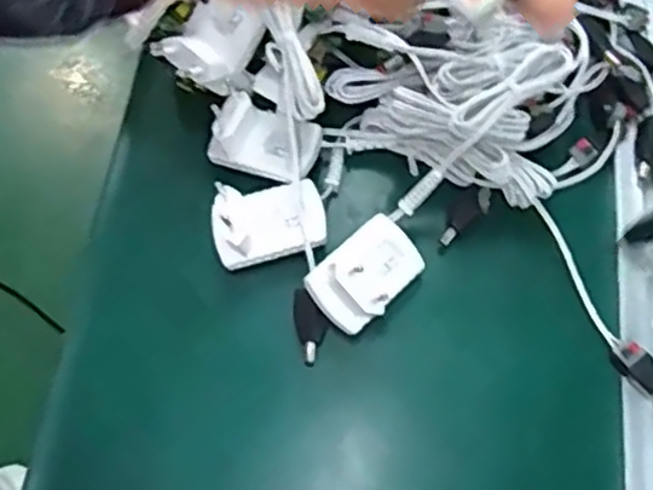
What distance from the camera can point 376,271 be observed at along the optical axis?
1.312ft

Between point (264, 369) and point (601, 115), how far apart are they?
0.798 ft

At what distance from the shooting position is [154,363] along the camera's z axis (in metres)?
0.418

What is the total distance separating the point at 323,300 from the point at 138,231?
11.8 cm

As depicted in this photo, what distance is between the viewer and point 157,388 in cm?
41.8

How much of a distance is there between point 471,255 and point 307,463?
0.145m

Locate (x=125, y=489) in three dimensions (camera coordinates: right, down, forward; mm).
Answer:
(-104, 127, 409)

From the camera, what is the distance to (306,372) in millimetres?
424

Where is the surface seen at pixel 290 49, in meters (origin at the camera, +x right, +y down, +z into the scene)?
(-0.018, -0.102, 0.398)

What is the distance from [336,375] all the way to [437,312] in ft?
0.215

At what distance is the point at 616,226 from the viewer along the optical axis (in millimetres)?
429

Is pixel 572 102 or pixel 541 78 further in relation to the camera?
pixel 572 102

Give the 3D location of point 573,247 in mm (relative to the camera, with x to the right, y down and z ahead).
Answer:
(144, 1, 434)

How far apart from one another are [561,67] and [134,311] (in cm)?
26.3

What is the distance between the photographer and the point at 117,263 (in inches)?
17.03

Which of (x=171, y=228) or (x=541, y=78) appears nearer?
(x=541, y=78)

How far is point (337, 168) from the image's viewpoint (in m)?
0.444

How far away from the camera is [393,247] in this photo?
15.93 inches

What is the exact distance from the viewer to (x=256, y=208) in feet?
1.366

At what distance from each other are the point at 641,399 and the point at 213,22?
0.303 meters
